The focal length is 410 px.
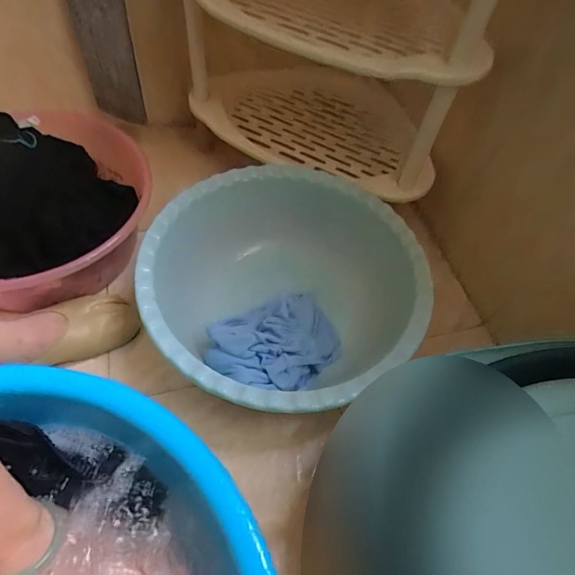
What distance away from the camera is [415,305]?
49.1 cm

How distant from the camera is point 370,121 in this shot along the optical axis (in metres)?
0.80

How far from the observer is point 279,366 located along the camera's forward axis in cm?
51.1

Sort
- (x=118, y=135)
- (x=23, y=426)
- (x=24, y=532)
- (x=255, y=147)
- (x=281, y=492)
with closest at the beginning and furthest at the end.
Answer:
(x=24, y=532), (x=23, y=426), (x=281, y=492), (x=118, y=135), (x=255, y=147)

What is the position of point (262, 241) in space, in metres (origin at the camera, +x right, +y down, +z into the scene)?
(-0.042, -0.077, 0.676)

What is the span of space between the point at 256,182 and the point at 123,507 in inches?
18.14

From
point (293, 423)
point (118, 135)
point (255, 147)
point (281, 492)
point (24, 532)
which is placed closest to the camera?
point (24, 532)

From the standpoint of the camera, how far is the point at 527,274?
0.59m

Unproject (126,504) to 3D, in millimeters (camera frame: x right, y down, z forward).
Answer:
(-152, 205, 384)

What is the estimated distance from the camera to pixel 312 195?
643 millimetres

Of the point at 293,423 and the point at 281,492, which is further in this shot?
the point at 293,423

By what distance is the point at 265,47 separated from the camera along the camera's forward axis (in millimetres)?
778

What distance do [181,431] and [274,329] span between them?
0.20 m

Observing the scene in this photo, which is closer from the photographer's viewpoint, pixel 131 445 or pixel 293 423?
pixel 131 445

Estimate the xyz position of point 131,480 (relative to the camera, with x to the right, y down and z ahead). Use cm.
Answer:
(-15.1, 18.6, 39.3)

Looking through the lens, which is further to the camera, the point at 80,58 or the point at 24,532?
the point at 80,58

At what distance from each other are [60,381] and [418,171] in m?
0.57

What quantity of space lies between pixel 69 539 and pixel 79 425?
0.10 m

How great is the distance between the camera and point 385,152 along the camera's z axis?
74.4cm

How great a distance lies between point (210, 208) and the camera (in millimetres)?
634

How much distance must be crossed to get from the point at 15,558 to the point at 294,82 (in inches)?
33.30

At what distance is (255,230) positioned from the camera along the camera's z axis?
2.188 feet

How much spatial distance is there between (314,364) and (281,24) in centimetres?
47.8
